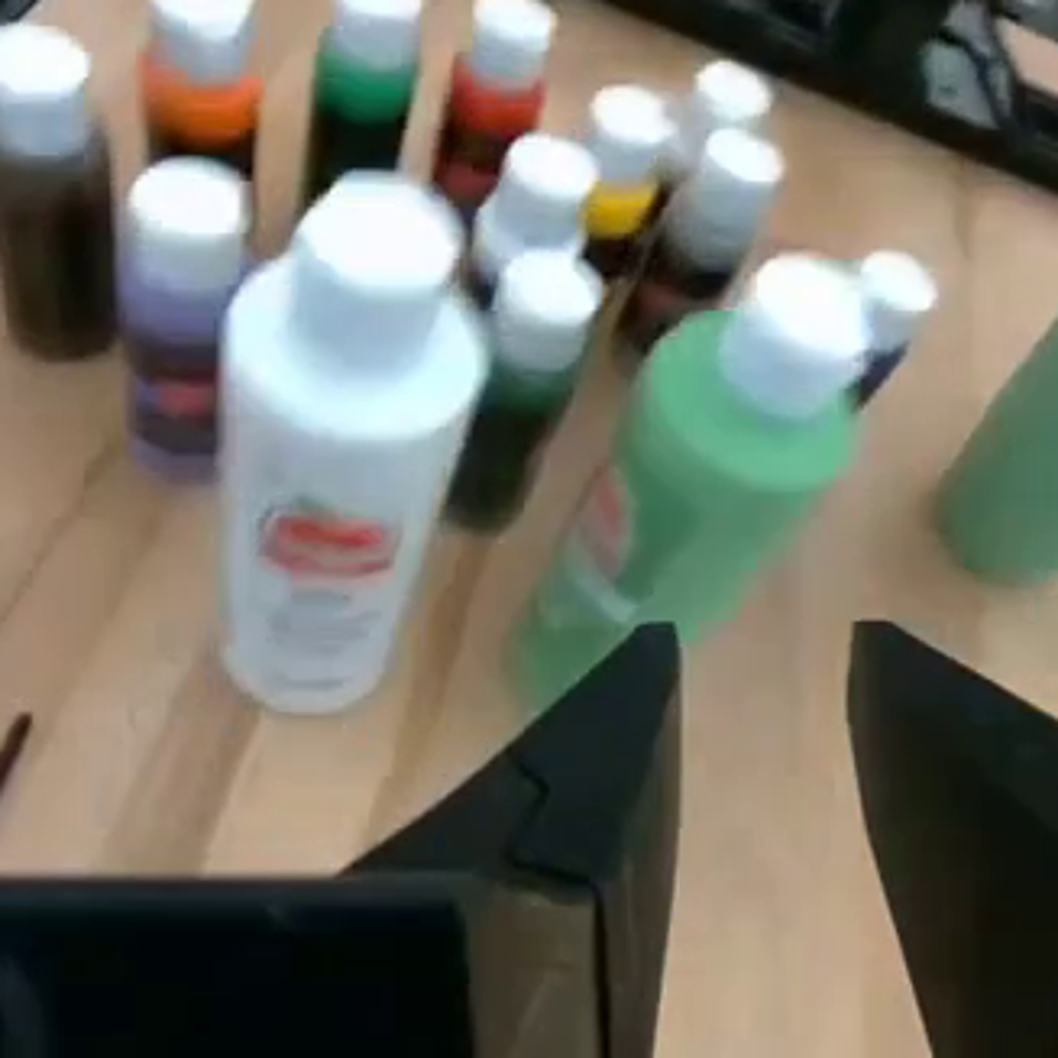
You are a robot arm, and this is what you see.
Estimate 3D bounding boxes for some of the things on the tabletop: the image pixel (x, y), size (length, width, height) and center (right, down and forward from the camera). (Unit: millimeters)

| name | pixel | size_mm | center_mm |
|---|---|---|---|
| white paint bottle | [354, 370] | [45, 38, 163] | [-45, -3, 244] |

